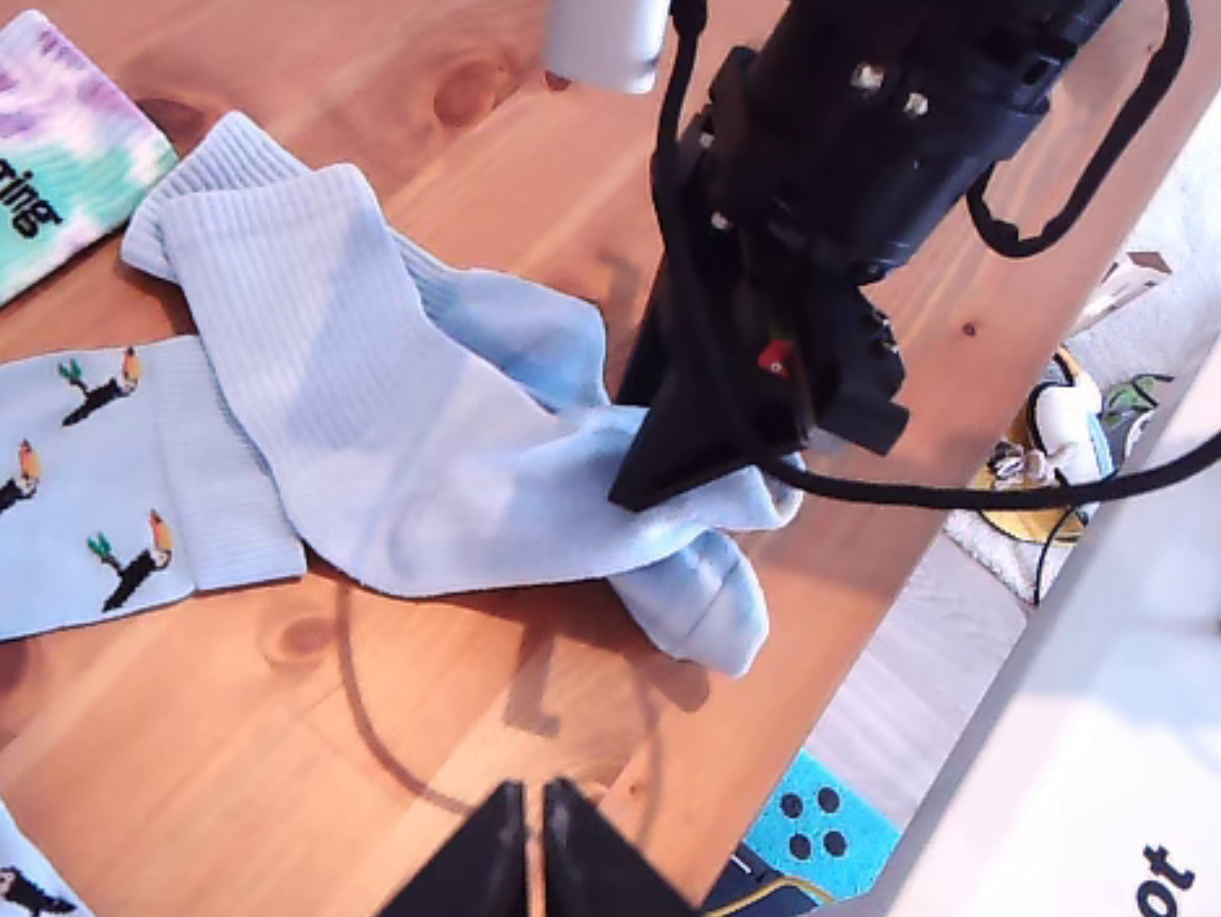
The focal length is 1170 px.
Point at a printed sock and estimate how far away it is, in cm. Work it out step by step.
Position in the image: (58, 489)
Edge pixels: (13, 362), (72, 623)
Apparent size = √((72 − 13)² + (623 − 362)²) = 268 px
Real size ≈ 7.9 cm
Depth = focal length × real size / apparent size = 1170 × 7.9 / 268 = 34.5 cm
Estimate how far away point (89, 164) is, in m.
0.36
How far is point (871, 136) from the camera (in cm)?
25.9
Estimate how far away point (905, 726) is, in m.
1.34
